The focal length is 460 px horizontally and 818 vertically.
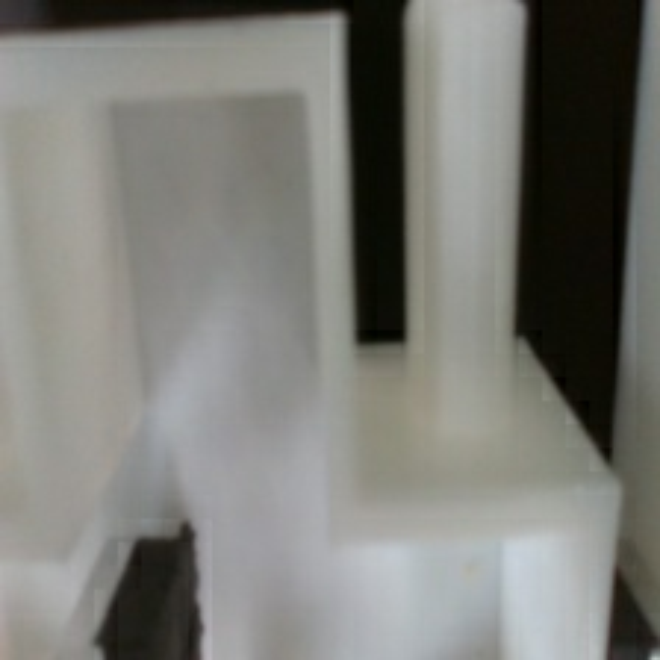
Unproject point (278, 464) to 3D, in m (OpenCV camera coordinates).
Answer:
(-0.010, 0.014, 0.086)

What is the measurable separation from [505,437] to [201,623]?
0.059 metres

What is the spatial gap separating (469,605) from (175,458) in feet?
0.190

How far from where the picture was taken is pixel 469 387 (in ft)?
0.217

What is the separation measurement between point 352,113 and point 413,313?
2.1cm

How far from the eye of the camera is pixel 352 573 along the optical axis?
89mm

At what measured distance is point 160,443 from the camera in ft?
0.277

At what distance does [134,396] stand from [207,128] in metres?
0.029

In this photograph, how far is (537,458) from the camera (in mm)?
63

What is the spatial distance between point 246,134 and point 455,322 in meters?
0.037

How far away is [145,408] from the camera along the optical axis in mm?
83

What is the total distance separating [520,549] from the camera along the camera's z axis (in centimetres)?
8.0

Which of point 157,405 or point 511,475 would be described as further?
point 157,405

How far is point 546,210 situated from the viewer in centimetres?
7.8

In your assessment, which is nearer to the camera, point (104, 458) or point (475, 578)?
point (104, 458)

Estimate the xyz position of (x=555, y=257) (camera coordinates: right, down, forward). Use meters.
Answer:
(0.037, -0.006, 0.079)

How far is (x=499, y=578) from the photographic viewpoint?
0.089m

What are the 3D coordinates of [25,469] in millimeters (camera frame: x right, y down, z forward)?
(-37, 10, 56)

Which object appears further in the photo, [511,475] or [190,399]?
[190,399]

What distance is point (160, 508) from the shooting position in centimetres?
8.7

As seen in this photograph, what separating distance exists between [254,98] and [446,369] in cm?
3.8
